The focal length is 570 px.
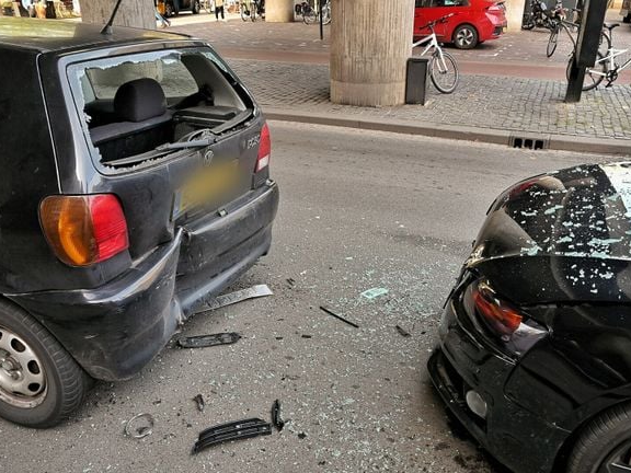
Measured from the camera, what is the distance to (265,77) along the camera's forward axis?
40.0ft

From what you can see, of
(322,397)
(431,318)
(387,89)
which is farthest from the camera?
(387,89)

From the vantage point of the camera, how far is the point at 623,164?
10.5 feet

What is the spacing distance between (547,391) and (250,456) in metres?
1.31

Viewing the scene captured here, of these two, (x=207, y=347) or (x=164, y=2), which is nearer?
(x=207, y=347)

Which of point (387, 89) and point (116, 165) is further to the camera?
point (387, 89)

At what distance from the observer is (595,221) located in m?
2.45

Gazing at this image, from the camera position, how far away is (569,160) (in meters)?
7.19

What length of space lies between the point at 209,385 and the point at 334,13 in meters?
7.62

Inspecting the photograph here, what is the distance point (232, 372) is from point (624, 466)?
1.92 m

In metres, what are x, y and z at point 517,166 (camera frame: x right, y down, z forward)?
(2.48, -0.86, 6.88)

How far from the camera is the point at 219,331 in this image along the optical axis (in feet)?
11.5

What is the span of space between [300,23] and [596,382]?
2512cm

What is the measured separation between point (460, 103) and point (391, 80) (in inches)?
51.9

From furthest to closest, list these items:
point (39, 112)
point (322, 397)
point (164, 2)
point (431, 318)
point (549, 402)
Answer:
point (164, 2) > point (431, 318) > point (322, 397) > point (39, 112) > point (549, 402)

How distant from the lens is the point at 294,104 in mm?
9759

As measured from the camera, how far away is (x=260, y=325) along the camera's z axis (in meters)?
3.53

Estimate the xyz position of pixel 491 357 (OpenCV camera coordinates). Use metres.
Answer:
(0.68, 0.46, 2.15)

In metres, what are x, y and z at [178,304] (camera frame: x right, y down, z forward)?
(-0.69, 0.35, 2.92)

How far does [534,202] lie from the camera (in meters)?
2.82

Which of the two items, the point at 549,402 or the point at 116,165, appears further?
the point at 116,165

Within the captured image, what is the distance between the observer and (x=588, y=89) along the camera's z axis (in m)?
10.3

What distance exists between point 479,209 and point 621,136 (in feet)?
12.3
